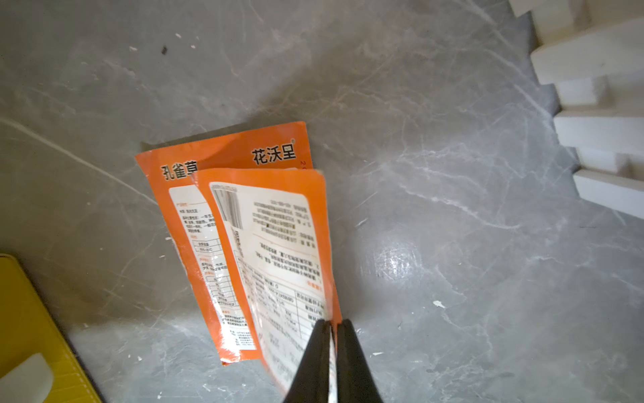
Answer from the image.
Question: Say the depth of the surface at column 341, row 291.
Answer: ~0.175 metres

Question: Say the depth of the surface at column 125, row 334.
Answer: ~0.202 metres

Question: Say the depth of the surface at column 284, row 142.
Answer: ~0.137 metres

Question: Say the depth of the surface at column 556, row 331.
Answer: ~0.177 metres

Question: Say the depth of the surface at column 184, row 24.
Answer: ~0.124 metres

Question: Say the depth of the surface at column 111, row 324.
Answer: ~0.199 metres

